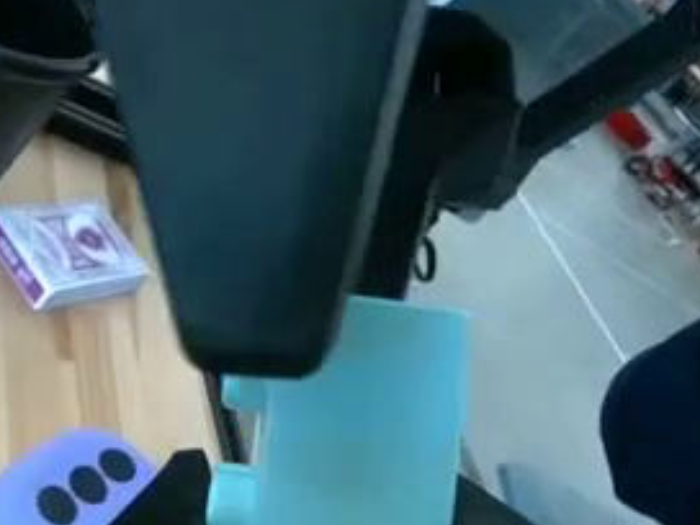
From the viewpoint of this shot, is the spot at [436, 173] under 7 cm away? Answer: No.
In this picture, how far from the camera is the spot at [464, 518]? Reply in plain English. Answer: Close to 8.4 cm.
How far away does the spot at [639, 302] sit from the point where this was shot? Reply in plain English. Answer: 463.9 cm, roughly.
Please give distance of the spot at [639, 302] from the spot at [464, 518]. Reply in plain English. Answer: roughly 479.4 cm
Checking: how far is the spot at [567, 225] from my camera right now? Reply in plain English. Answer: 476.4 cm or so.
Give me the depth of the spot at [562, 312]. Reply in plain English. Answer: It's 377.9 cm away.
